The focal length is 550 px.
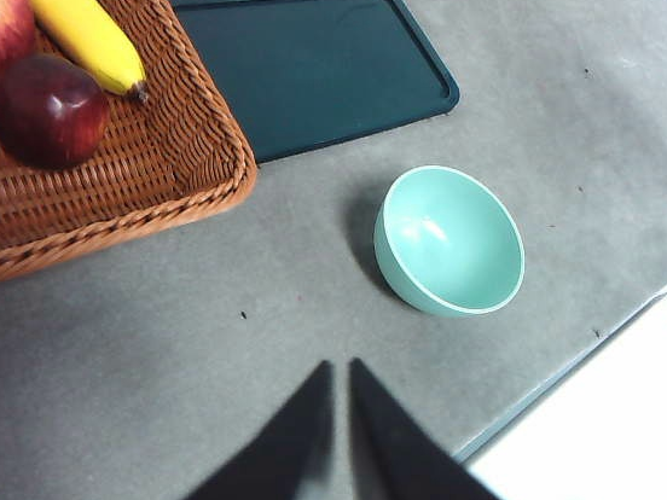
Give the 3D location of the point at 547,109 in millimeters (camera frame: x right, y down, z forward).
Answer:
(240, -158, 612)

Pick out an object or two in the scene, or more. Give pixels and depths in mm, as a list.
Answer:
- teal bowl [450,239]: 460 mm
- yellow banana [74,15]: 359 mm
- dark green flat tray [308,63]: 491 mm
- dark maroon plum [50,109]: 306 mm
- brown wicker basket [129,181]: 368 mm

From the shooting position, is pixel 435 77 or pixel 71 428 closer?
pixel 71 428

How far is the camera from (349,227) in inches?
17.19

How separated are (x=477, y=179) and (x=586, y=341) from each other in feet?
0.573

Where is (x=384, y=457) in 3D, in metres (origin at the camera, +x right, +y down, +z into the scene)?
(0.008, 0.031, 0.082)

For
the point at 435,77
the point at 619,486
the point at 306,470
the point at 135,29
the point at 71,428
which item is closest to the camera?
the point at 306,470

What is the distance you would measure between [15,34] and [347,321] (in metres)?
0.276

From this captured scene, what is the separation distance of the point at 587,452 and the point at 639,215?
287 millimetres

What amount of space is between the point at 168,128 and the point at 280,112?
0.348 feet

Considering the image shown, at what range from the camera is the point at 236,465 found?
0.265 ft

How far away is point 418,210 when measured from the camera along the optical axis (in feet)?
1.498

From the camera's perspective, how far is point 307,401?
0.329 ft

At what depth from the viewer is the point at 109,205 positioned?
35.7 centimetres

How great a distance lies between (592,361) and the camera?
47.3 cm

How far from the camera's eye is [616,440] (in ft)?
1.461

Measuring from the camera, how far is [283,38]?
49.2 cm

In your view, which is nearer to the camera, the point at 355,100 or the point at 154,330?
the point at 154,330
